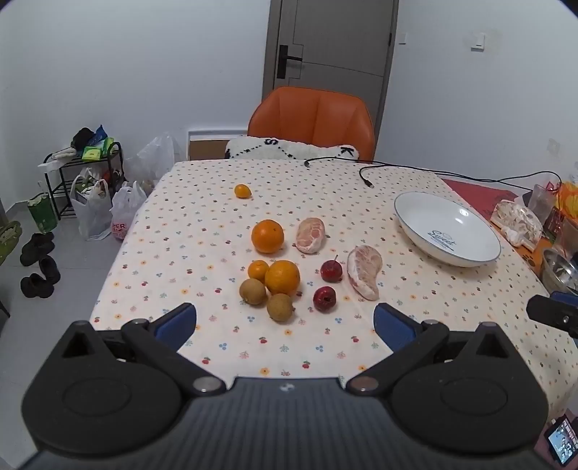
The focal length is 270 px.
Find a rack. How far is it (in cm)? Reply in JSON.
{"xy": [63, 188], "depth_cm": 156.4}
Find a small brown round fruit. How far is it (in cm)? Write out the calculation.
Position in the image: (251, 291)
Edges: (243, 282), (262, 301)
Apparent size = sqrt((262 - 243)**2 + (301 - 282)**2) = 27 px
Actual size ~ 2.8 cm
Depth = focal length * actual size / apparent size = 270 * 2.8 / 27 = 28.0 cm
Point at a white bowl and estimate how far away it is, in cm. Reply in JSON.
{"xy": [442, 227], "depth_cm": 43.2}
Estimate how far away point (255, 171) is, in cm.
56.1
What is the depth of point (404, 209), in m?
0.43
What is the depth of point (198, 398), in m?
0.05
